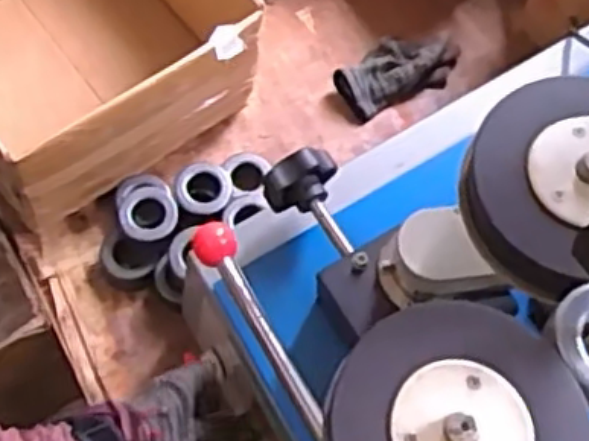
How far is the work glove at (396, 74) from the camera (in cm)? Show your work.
Edge pixels: (340, 97), (455, 44)
Actual span ≈ 15.7 cm
Span in pixels = √((455 − 340)² + (97 − 44)²) = 127 px
Focal length ≈ 860 px
Depth = focal length × actual span ÷ span in pixels = 860 × 15.7 ÷ 127 = 106.3 cm
